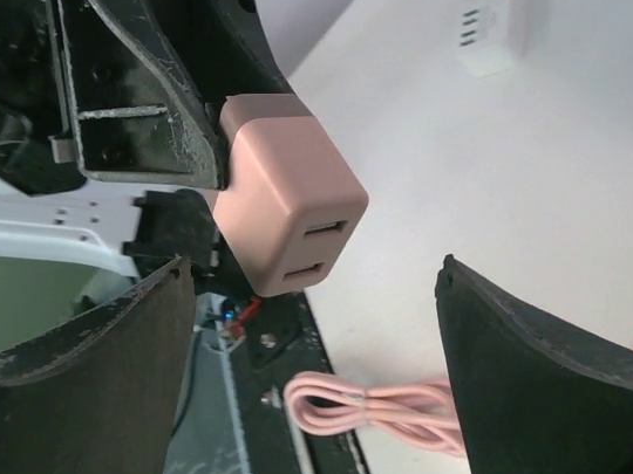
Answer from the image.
Q: Fingertips to the pink plug adapter at x=291, y=204: how far?
Options: 0.025m | 0.037m
A: 0.037m
